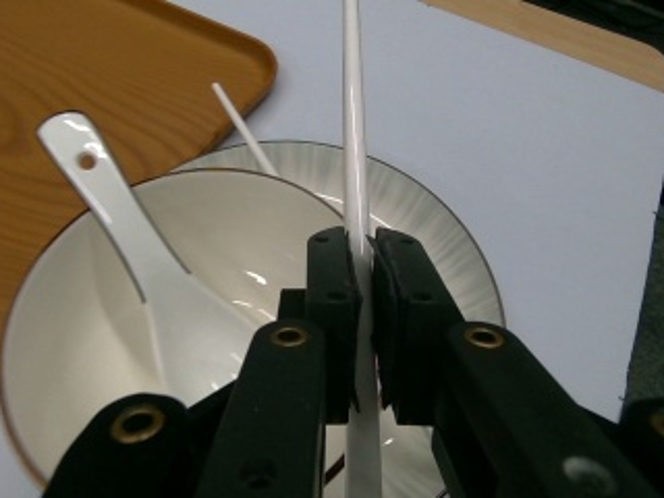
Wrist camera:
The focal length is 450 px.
Along the viewing direction, how far away is the white spoon seen at (121,218)? Don't guess: give "null" if it isn't shown. 14.9 cm
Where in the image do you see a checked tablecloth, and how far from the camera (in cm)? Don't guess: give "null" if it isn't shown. null
Let me check the distance from the plate seen at (432,227) to the point at (40,266). Don't guess: give "null" if it isn't shown. 16.1 cm
Find a bowl and give the pixel. Don't guess: give "null" if it isn't shown. (225,227)
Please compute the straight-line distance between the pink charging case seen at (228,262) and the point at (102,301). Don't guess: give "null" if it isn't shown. null
